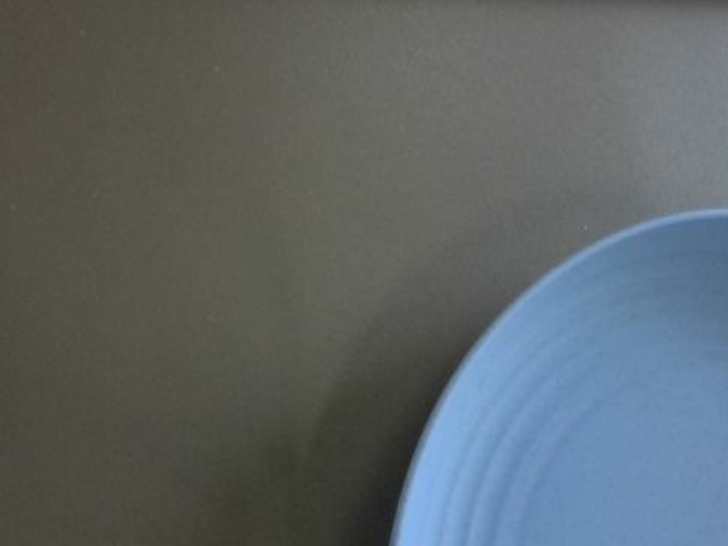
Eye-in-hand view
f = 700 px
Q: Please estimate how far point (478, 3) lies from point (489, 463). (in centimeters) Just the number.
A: 14.9
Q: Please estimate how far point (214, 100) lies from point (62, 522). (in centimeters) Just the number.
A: 12.4
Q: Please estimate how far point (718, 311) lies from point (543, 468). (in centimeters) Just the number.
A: 7.9
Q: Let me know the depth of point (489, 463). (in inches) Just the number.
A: 7.9
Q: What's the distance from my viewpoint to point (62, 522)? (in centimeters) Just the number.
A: 18.1
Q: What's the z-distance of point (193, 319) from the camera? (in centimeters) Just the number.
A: 19.8
